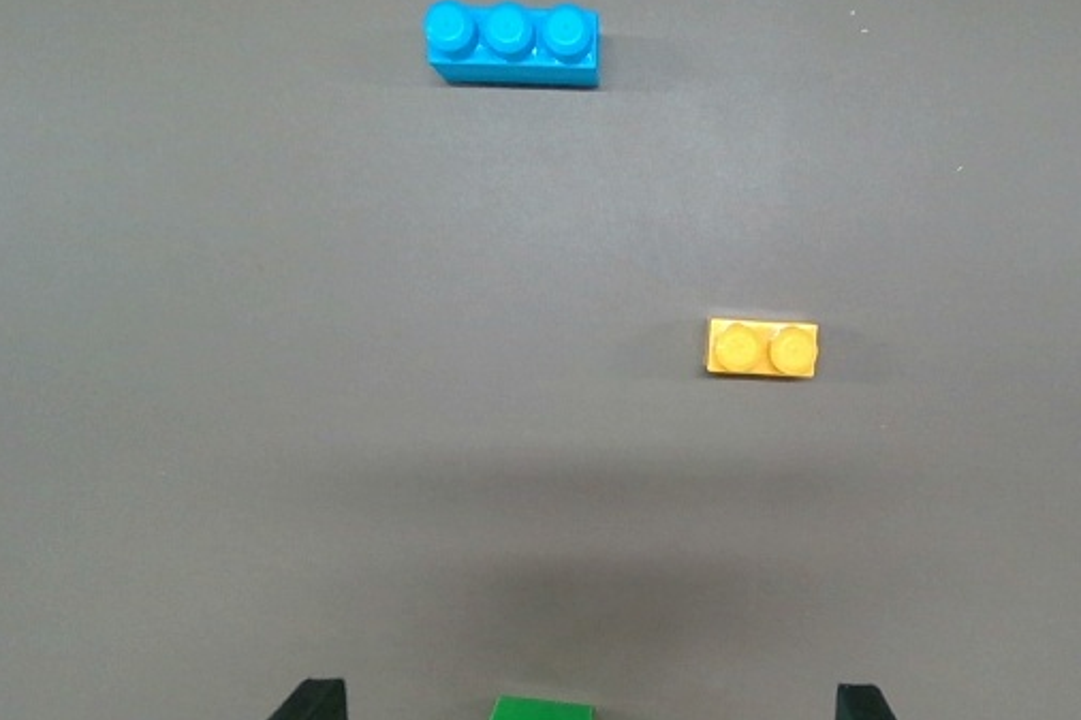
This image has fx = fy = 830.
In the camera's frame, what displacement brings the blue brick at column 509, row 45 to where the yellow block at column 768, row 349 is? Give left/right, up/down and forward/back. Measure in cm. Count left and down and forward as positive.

[-14.4, 16.5, 2.4]

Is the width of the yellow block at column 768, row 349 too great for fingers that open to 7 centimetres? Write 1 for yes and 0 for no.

0

